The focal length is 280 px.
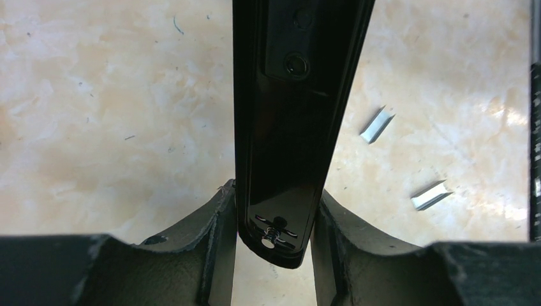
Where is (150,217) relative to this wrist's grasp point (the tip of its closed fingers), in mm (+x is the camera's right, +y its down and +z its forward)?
(-89, 26, 47)

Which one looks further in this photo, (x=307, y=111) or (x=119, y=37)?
(x=119, y=37)

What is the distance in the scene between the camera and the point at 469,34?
297mm

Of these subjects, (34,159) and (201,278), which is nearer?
(201,278)

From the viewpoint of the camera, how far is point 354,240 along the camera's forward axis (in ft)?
0.244

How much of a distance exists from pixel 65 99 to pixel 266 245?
18.8cm

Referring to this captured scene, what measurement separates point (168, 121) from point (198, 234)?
15.5 cm

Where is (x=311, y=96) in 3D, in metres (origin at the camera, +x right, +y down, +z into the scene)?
(0.010, -0.015, 0.074)

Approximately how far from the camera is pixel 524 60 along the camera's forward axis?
305 millimetres

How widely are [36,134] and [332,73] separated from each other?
8.74 inches

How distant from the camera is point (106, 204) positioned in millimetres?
192

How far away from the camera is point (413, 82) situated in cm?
26.8

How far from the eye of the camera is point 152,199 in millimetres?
199

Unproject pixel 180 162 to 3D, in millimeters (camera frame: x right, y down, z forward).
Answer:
(-72, 7, 208)

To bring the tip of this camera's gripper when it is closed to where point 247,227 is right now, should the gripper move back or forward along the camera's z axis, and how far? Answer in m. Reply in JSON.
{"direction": "back", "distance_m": 0.027}

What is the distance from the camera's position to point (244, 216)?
11.9 cm

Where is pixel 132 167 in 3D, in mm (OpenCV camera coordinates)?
(-104, 10, 201)

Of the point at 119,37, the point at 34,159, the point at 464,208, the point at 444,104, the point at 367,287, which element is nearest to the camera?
the point at 367,287

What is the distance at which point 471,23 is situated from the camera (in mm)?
302

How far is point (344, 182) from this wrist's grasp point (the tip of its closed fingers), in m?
0.101

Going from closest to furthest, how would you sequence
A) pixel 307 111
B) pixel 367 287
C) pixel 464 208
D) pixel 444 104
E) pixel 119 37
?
1. pixel 367 287
2. pixel 307 111
3. pixel 119 37
4. pixel 464 208
5. pixel 444 104

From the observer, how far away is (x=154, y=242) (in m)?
0.072

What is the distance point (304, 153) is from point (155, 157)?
154 mm

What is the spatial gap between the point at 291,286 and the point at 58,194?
0.580 ft

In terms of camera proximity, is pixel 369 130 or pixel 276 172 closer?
pixel 276 172

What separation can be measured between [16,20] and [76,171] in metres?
0.127

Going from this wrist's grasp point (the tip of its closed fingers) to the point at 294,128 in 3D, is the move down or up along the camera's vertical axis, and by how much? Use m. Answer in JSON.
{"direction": "up", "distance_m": 0.027}
